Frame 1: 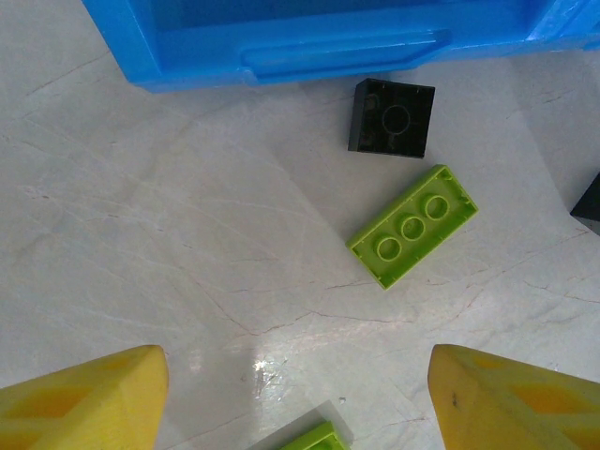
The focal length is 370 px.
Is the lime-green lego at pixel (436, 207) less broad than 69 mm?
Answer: yes
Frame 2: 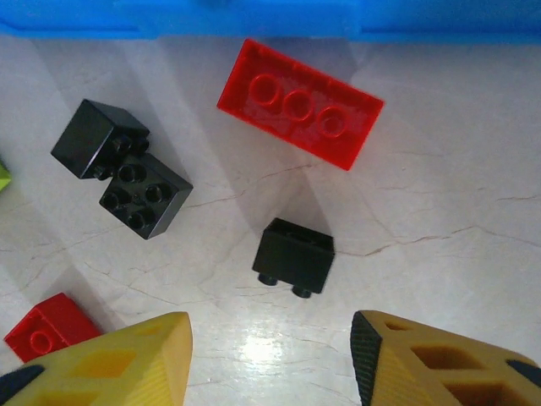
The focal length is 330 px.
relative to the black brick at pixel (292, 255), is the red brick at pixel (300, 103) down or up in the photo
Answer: up
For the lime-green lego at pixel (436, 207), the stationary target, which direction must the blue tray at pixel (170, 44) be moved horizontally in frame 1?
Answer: right
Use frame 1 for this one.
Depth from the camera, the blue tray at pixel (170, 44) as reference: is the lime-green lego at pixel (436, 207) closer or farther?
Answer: farther
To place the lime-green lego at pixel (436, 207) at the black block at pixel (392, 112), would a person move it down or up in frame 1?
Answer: up
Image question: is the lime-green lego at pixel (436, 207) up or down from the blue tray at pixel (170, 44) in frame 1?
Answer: down
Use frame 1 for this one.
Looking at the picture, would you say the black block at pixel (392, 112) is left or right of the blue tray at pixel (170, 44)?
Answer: right
